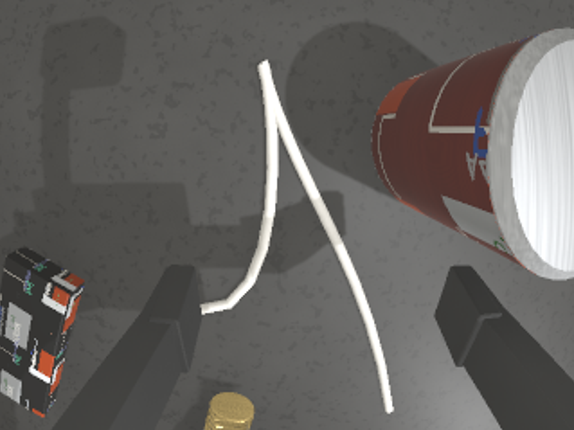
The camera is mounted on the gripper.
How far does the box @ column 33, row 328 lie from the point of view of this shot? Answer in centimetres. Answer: I'd estimate 17.1 centimetres.
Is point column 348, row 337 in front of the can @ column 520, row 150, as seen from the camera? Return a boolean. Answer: False
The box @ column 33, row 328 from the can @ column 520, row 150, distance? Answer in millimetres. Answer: They're about 235 millimetres apart.
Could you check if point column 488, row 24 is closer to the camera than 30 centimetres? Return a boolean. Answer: True
